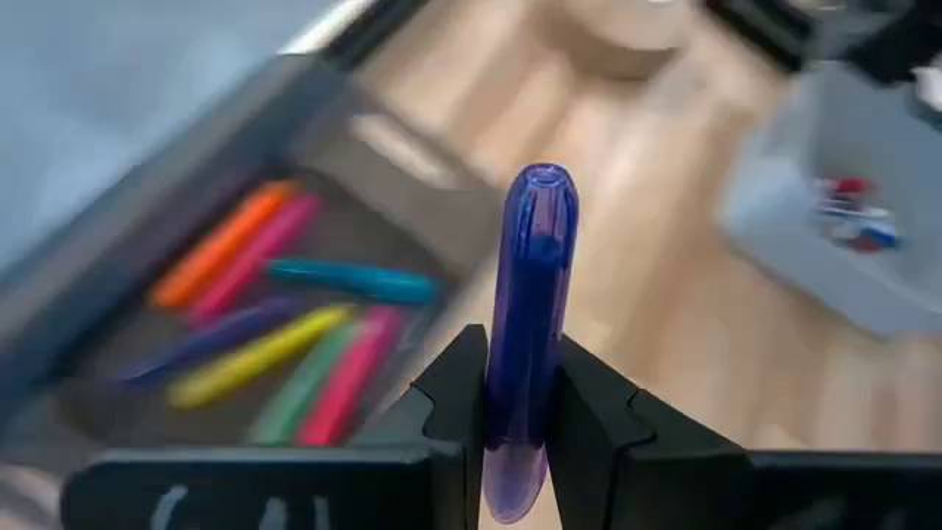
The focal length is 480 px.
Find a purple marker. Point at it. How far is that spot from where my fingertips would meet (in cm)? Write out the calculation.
Where the fingertips would meet: pixel (518, 353), depth ~ 11.0 cm
Purple marker: pixel (527, 330), depth ~ 7.2 cm
Forward = object depth - fingertip depth = 7.2 - 11.0 = -3.8 cm
Right of the fingertips ~ -0.2 cm
Down from the fingertips ~ -1.0 cm
Total distance = sqrt(forward**2 + right**2 + down**2) = sqrt((-3.8)**2 + (-0.2)**2 + (-1.0)**2) = 3.9 cm
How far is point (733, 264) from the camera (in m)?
0.36
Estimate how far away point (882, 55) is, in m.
0.38
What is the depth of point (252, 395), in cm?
22.9
